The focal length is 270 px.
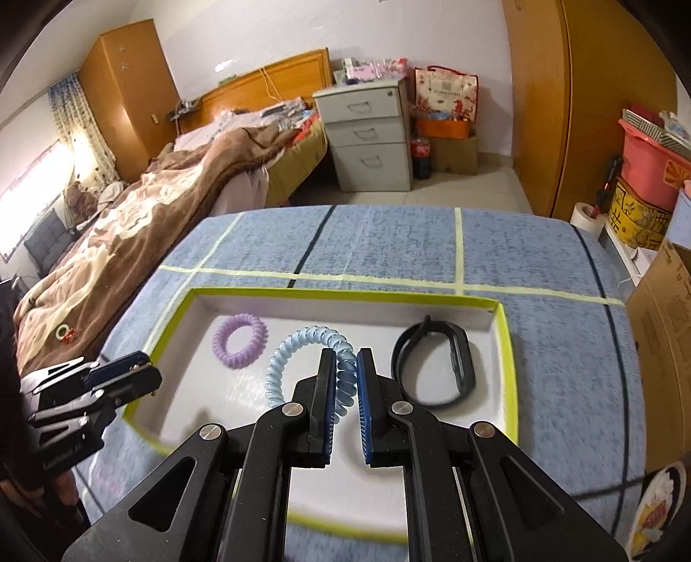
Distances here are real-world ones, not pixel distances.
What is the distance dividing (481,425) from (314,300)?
0.512 feet

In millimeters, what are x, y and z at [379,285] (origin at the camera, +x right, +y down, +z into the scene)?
(31, -5, 231)

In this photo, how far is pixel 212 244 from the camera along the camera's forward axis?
1.138 ft

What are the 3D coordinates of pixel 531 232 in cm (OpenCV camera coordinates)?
(20.3, -6.2, 23.1)

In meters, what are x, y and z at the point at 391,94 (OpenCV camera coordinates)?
(0.205, -0.834, 0.895)

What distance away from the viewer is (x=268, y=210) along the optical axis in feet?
1.205

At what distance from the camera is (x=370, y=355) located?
112 millimetres

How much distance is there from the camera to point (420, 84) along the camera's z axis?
1.038m

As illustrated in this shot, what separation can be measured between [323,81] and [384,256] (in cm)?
152.9

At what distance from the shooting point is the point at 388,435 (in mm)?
71

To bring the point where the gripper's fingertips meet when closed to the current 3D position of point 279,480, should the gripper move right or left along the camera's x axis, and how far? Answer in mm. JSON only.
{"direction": "left", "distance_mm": 17}

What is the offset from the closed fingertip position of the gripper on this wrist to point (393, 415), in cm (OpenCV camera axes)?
(1.4, 0.2, -5.4)

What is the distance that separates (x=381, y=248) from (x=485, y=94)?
5.042ft

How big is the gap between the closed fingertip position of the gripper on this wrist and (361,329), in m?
0.075

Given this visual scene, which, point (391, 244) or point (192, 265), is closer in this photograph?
point (391, 244)

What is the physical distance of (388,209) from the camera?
302 millimetres

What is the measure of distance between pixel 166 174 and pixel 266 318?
4.662 feet

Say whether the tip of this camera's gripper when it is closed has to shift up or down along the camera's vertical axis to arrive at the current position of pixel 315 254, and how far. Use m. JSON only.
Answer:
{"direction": "up", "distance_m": 0.075}

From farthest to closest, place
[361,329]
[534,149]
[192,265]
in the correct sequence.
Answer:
[534,149], [192,265], [361,329]

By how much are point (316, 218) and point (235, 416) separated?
0.242m

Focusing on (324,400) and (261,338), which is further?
(261,338)

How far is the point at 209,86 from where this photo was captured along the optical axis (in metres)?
1.433

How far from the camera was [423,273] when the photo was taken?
228mm

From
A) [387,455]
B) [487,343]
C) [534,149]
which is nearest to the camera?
[387,455]

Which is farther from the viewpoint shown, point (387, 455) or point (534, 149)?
point (534, 149)

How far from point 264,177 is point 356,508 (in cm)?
94.7

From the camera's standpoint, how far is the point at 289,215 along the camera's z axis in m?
0.344
